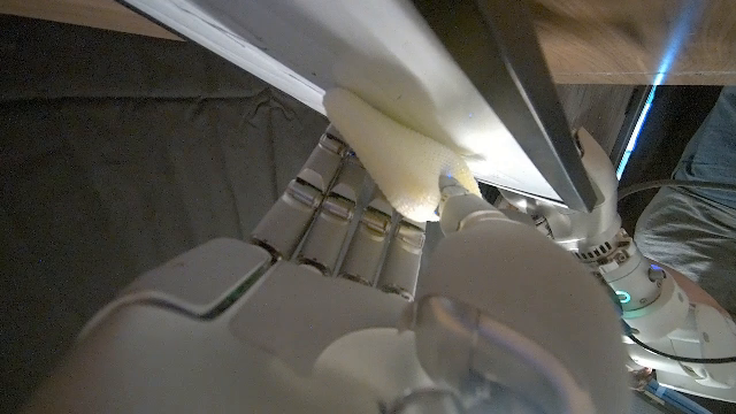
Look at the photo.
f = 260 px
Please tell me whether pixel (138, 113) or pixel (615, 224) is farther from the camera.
pixel (138, 113)
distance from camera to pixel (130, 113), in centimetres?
about 46.4 centimetres
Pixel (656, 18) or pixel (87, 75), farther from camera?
pixel (87, 75)
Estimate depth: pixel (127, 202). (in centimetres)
about 48.4 centimetres
